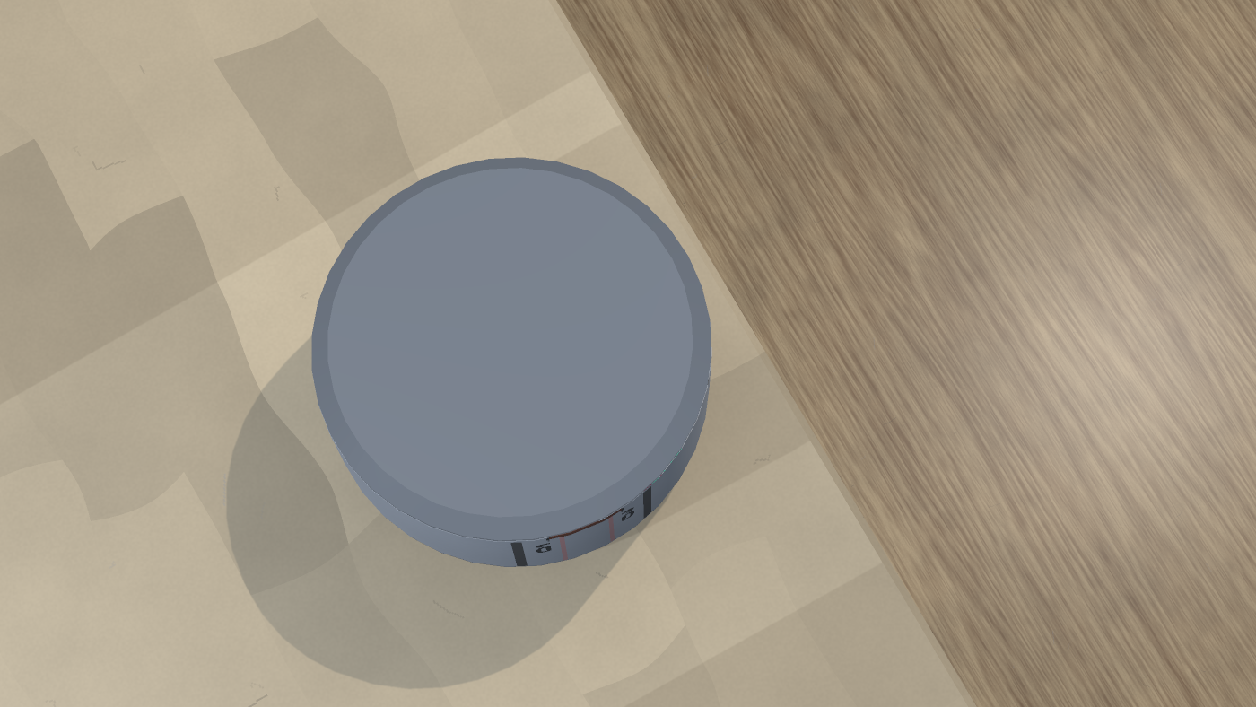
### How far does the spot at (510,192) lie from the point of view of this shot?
approximately 51.0 centimetres

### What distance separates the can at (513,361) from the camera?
approximately 49.9 centimetres

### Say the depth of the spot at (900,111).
approximately 145.1 centimetres

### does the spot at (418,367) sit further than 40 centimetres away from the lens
yes

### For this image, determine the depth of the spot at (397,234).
approximately 50.7 centimetres

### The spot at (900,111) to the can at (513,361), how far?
approximately 98.3 centimetres

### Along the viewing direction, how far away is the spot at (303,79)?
approximately 55.6 centimetres

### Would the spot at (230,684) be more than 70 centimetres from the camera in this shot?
no

